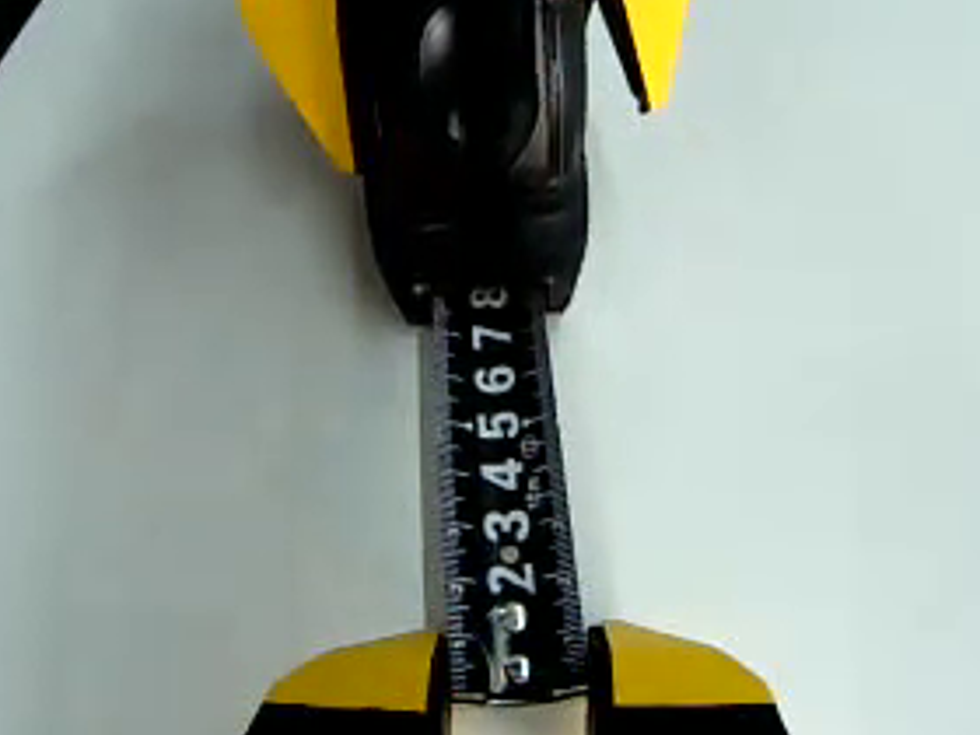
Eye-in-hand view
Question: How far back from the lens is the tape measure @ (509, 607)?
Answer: 0.111m

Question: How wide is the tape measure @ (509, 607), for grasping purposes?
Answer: 0.023m

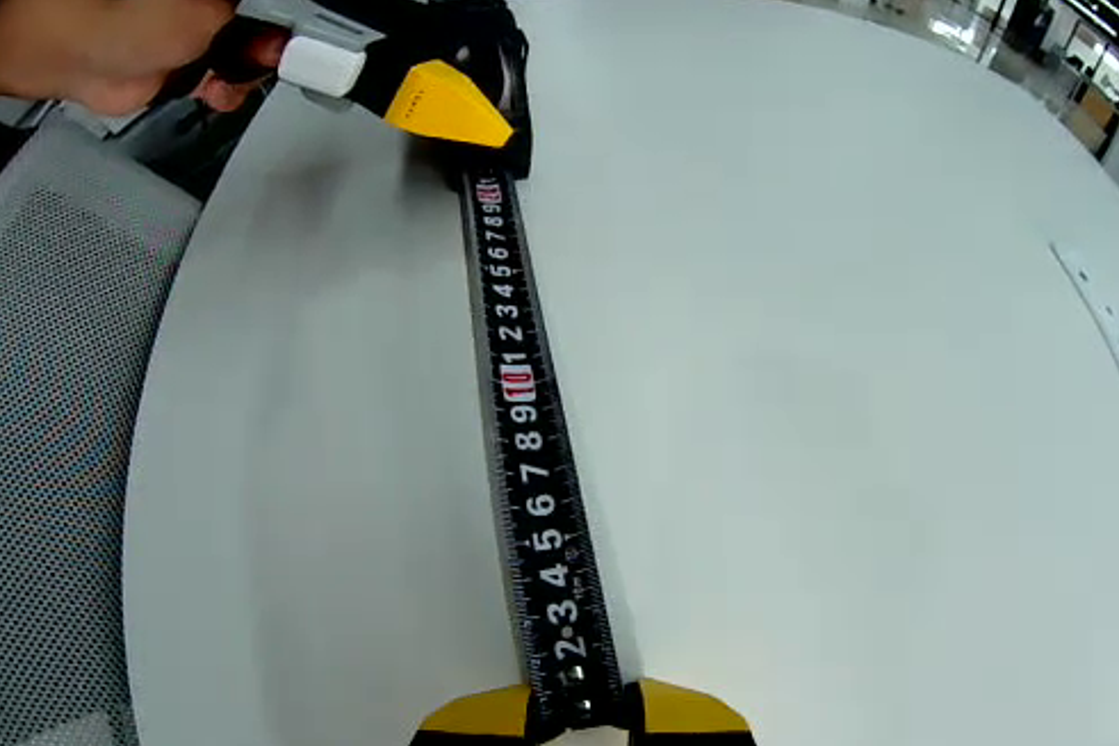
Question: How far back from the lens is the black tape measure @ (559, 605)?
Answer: 0.109m

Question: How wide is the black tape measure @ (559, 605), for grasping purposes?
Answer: 0.020m

